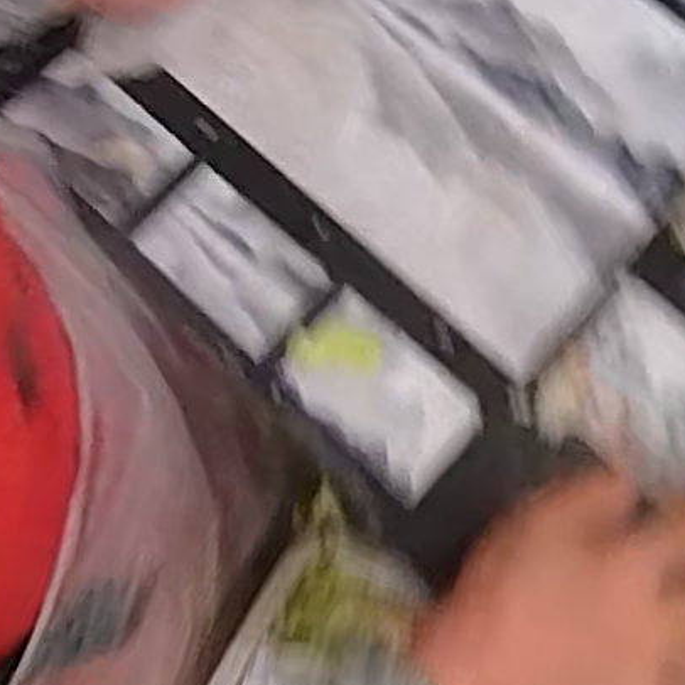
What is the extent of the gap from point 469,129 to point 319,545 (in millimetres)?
320

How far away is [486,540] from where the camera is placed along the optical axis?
47.2 centimetres

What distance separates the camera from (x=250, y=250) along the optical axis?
0.516 meters

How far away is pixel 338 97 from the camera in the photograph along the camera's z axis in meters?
0.527

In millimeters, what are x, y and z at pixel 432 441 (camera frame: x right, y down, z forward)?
(47, 48, 492)

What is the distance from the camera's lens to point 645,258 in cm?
49.5

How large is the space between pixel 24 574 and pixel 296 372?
6.80 inches

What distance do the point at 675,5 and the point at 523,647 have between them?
0.354 m

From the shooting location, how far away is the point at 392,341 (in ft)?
1.637

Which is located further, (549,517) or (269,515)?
(269,515)

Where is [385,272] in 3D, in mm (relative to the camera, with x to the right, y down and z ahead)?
(24, -38, 506)

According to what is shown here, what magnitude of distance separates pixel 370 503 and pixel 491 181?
0.286 m

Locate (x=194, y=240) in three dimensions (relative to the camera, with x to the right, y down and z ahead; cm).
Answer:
(-7.8, -5.6, 51.8)

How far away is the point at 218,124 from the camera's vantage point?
1.726ft

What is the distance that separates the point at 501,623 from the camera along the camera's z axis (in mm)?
459

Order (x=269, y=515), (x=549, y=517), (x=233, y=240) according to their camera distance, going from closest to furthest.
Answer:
(x=549, y=517) → (x=233, y=240) → (x=269, y=515)

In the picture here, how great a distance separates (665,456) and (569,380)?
60 millimetres

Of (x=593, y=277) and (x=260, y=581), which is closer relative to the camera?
(x=593, y=277)

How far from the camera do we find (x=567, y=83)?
516mm

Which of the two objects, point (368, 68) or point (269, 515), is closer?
point (368, 68)

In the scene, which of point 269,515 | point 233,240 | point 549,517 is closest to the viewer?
point 549,517

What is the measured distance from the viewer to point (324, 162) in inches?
20.48

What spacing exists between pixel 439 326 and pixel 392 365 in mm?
32
